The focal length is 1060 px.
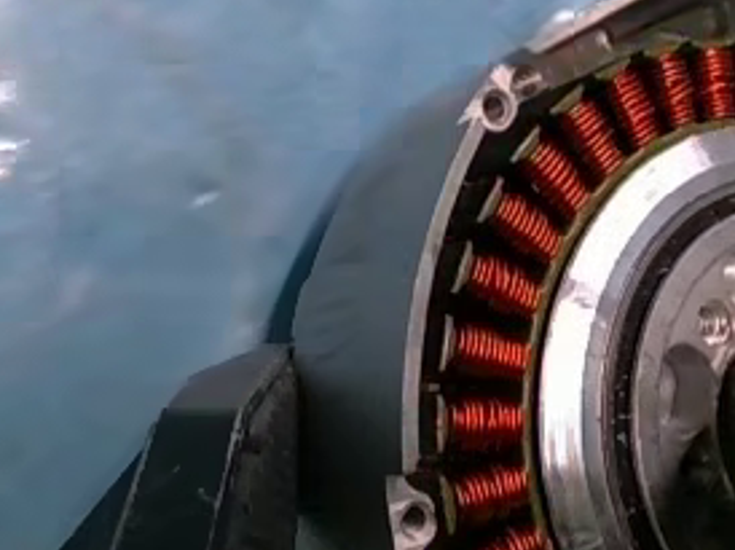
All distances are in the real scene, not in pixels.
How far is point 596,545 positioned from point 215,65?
0.198 feet

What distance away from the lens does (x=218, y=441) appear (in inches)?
3.18

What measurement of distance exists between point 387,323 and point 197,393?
0.017 metres

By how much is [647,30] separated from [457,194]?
0.032m

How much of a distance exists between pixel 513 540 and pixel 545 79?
43 millimetres

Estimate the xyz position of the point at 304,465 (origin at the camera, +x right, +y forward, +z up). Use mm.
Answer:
(-6, 100, -18)

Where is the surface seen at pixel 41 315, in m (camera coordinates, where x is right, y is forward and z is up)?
(-0.030, 0.099, -0.004)

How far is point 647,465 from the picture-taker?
9.8 centimetres

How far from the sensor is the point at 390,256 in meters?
0.094

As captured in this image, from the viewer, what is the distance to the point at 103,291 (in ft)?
0.335

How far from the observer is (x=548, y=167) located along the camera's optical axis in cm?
9.8

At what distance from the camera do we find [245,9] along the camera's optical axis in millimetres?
112

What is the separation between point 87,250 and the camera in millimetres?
102

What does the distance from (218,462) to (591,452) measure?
0.119 feet

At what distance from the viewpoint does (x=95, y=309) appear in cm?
10.2

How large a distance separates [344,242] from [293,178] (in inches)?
0.52

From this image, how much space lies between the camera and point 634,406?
0.322ft

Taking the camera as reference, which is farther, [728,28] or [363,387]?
[728,28]

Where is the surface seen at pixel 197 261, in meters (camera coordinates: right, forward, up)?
(-0.017, 0.106, 0.001)
